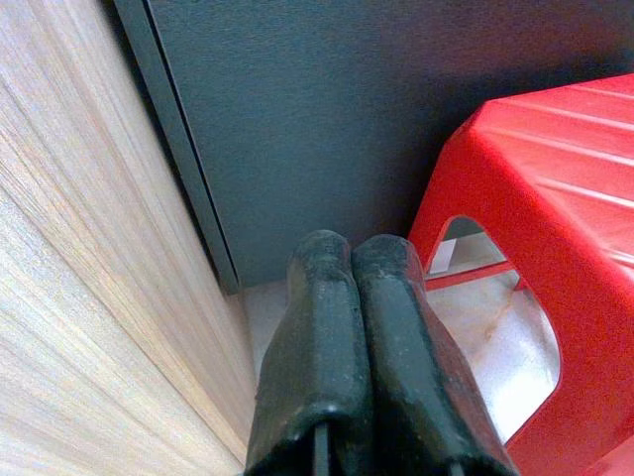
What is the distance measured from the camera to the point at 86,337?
0.696 ft

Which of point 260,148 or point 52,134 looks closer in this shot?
point 52,134

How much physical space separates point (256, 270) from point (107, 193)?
29.3 centimetres

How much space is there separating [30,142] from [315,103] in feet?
0.771

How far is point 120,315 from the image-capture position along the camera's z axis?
20.9cm

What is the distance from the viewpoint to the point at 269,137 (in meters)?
0.359

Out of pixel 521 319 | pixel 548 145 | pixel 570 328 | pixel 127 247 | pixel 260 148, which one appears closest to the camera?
pixel 127 247

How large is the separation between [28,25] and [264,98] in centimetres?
18.3

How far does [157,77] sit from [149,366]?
0.202 m

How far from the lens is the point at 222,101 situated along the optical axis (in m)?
0.325

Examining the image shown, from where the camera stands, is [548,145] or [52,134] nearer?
[52,134]

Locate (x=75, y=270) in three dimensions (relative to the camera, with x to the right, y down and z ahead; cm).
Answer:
(-10.5, 1.6, 17.8)

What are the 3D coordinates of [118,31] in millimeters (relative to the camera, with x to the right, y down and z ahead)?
(-139, -142, 286)

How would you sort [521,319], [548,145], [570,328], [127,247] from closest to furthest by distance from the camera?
1. [127,247]
2. [570,328]
3. [548,145]
4. [521,319]

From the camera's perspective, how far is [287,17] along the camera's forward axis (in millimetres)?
290

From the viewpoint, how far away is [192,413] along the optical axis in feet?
1.045

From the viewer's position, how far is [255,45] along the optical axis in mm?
299

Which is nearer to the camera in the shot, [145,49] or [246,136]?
[145,49]

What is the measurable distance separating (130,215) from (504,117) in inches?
11.84

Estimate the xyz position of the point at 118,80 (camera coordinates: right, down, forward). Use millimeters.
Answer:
(-129, -99, 265)

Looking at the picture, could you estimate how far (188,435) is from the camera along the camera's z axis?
0.349 m

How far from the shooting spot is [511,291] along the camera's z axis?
757 millimetres

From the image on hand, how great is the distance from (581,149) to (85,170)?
13.11 inches
